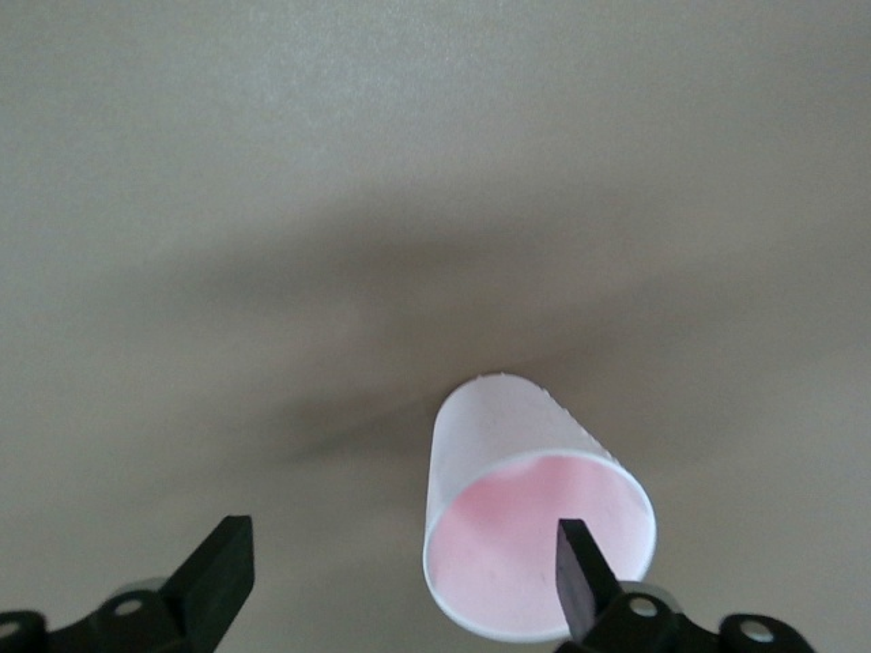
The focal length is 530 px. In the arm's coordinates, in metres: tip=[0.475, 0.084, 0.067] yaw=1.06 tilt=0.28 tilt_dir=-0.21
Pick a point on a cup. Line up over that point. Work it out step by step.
Cup: at (504, 436)
Where the gripper would land: (401, 413)
Gap right in the picture ≈ 0.032 m
Gap up in the picture ≈ 0.025 m, after correcting for the viewing angle (in raw pixels, the point is below the landing spot)
Picture right, in the arm's axes = (cos(yaw), sin(yaw)) = (cos(1.06), sin(1.06)) = (0.489, 0.872)
Picture up, in the arm's axes = (-sin(yaw), cos(yaw)) = (-0.872, 0.489)
Move = gap right × picture right + gap up × picture up = 0.032 × (0.489, 0.872) + 0.025 × (-0.872, 0.489) = (-0.006, 0.040) m
New position = tip + move = (0.475, 0.084) + (-0.006, 0.040) = (0.469, 0.124) m
Distance to move = √((-0.006)² + 0.040²) = 0.040 m
Lined up already (within 0.02 m)? 0.040 ≥ 0.02, so no
